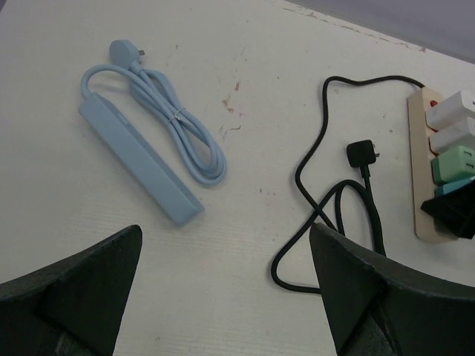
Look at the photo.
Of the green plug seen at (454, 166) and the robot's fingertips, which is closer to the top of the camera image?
the green plug seen at (454, 166)
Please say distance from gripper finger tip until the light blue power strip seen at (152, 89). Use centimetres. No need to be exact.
26
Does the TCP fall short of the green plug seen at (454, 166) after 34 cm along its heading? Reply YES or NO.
NO
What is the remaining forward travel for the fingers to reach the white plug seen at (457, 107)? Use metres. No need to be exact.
0.27
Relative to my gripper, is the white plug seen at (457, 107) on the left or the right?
right
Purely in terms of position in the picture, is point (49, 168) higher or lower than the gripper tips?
higher
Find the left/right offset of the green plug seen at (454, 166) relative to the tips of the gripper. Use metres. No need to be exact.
right by 0.29
